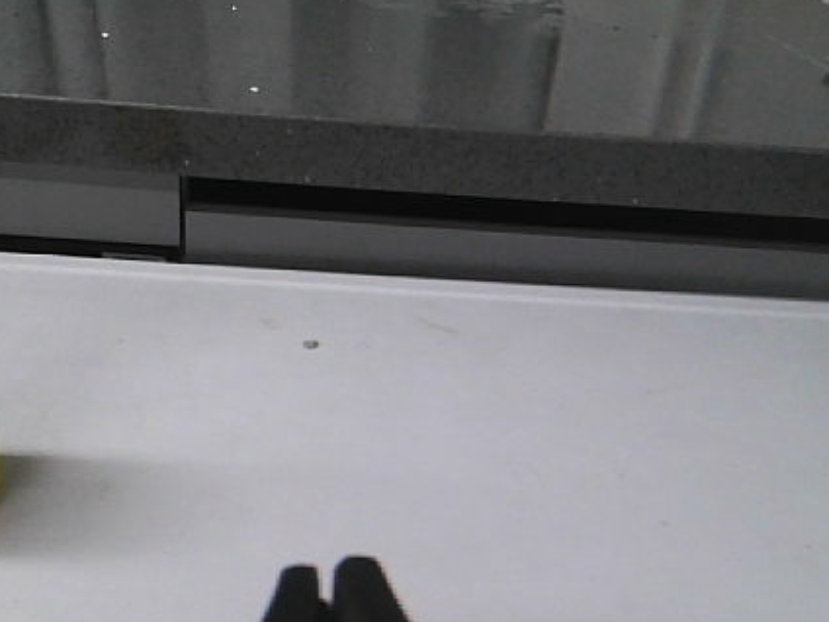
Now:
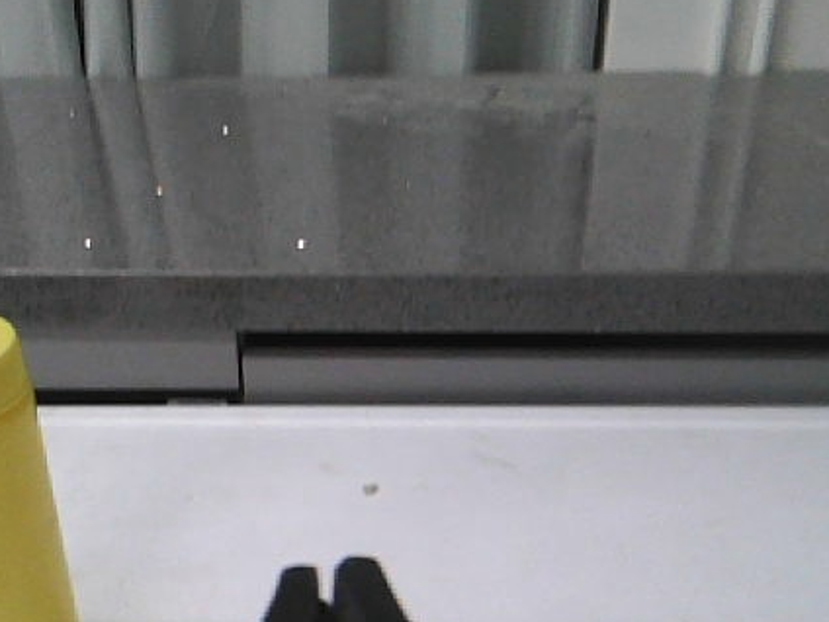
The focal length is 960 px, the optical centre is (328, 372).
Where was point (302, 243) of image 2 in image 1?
[254, 89]
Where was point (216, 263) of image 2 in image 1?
[162, 99]
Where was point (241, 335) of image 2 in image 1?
[185, 181]
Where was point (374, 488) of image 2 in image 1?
[314, 344]
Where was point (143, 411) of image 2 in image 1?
[76, 258]
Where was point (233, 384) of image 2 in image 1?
[174, 240]
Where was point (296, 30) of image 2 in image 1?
out of view
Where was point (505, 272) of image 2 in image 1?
[466, 129]
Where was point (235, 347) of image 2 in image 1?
[178, 196]
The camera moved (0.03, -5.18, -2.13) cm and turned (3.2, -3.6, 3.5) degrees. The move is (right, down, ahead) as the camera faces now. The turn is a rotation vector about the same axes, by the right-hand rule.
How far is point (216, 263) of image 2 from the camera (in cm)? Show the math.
Same point in image 1: (162, 99)
Lens distortion: small
Without the rotation = (162, 99) rotated by (-3.2, 3.6, -3.5) degrees = (211, 167)
Shift in y = 167 - 263 = -96 px
Pixels from centre = 167 - 372 = -205 px
Depth = (focal length * move down - pixels from centre * move ahead) / shift = (960 * (-5.18) - (-205) * (-2.13)) / (-96) = (-4972.8 - 436.65) / (-96) = -5409.45 / (-96) = 56.3 cm
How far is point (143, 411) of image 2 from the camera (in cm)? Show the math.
Same point in image 1: (76, 258)
Lens distortion: small
Without the rotation = (76, 258) rotated by (-3.2, 3.6, -3.5) degrees = (136, 327)
Shift in y = 327 - 411 = -84 px
Pixels from centre = 327 - 372 = -45 px
Depth = (focal length * move down - pixels from centre * move ahead) / shift = (960 * (-5.18) - (-45) * (-2.13)) / (-84) = (-4972.8 - 95.85) / (-84) = -5068.65 / (-84) = 60.3 cm
